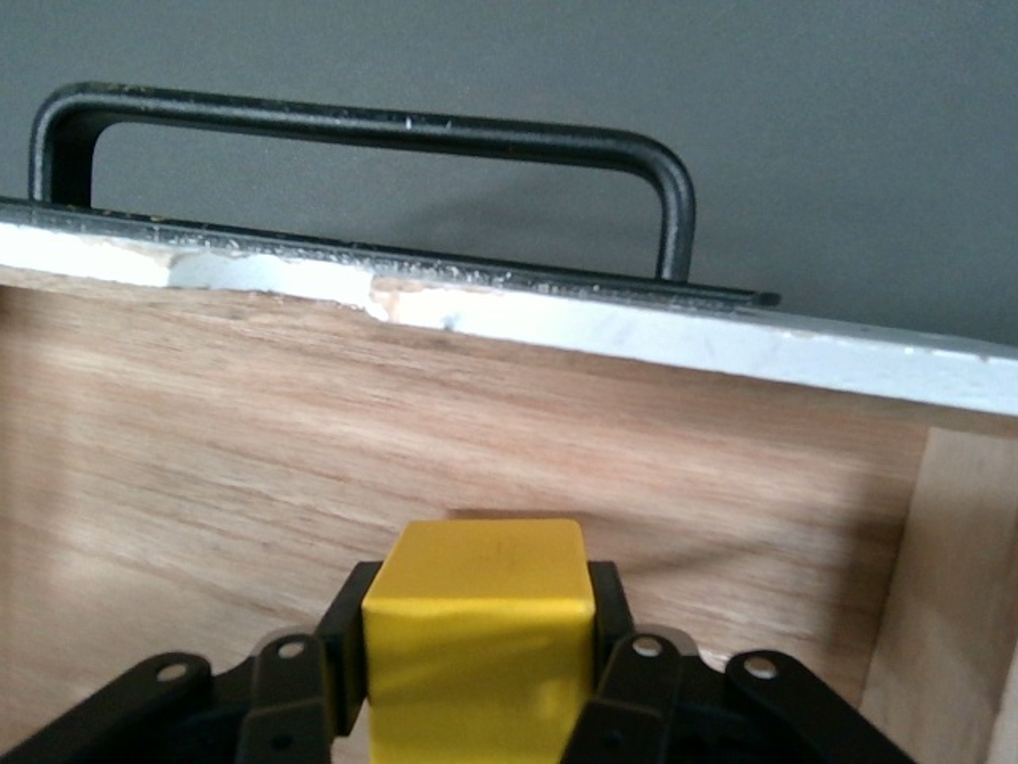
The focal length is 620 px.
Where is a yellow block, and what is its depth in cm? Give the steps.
Pixel: (479, 605)
Endpoints: (366, 642), (592, 642)
Size in the image = 592 - 366 = 226 px
True size ≈ 4.6 cm
Depth = focal length × true size / size in the image = 620 × 4.6 / 226 = 12.6 cm
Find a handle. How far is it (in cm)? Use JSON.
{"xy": [75, 115], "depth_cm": 14.8}
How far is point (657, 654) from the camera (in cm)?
11.2
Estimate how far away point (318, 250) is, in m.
0.123
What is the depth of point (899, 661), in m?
0.163
